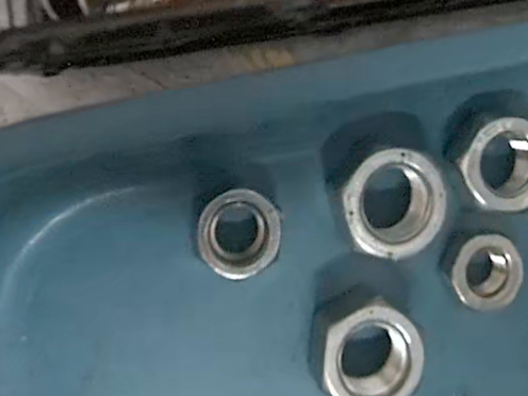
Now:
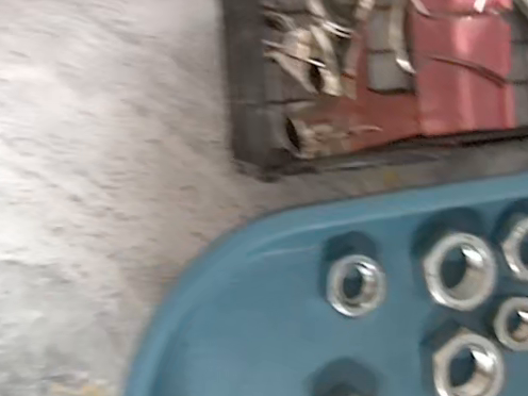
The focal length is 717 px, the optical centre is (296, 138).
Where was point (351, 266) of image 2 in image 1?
[233, 207]
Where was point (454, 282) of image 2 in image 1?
[387, 220]
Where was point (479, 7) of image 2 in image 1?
out of view
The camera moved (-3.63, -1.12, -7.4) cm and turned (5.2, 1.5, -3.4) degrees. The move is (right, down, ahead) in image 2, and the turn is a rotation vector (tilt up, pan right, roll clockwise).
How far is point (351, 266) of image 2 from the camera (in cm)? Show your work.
Same point in image 1: (233, 207)
Lens distortion: small, but non-square pixels can throw off triangulation
Estimated depth ≈ 23.1 cm
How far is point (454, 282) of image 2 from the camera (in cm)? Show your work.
Same point in image 1: (387, 220)
Lens distortion: small, but non-square pixels can throw off triangulation
Estimated depth ≈ 23.8 cm
